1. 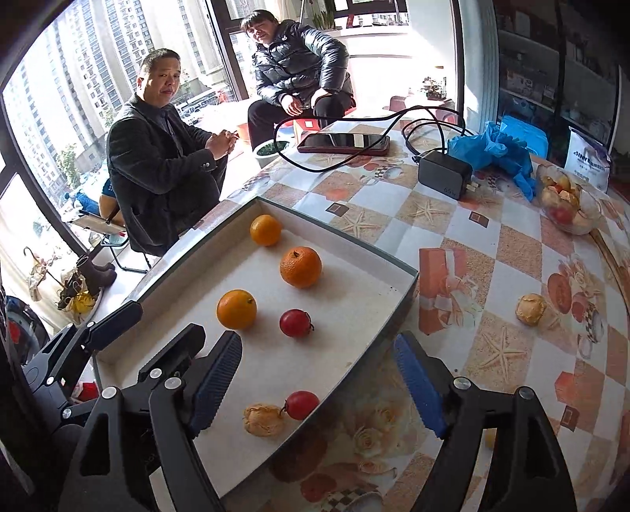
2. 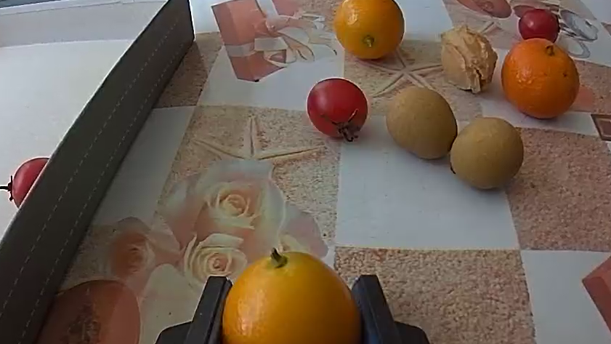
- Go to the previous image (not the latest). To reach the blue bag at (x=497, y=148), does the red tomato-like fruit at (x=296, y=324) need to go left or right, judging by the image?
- Right.
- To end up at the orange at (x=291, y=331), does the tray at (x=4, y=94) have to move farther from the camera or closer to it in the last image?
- Closer.
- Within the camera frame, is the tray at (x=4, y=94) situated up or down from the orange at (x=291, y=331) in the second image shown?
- Up.
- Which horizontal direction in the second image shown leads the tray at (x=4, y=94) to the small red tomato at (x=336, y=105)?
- Right.
